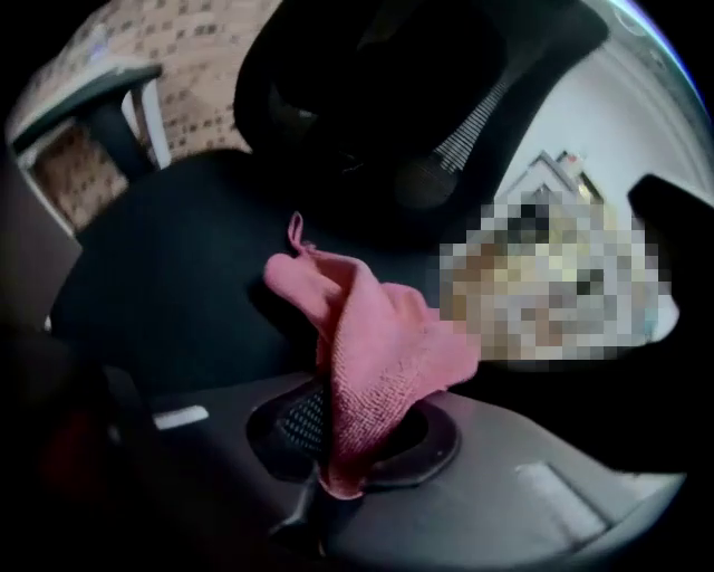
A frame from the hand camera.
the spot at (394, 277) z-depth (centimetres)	18
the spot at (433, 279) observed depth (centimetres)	19
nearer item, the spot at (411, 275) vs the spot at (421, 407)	spot at (421, 407)
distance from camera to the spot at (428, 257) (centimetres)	21
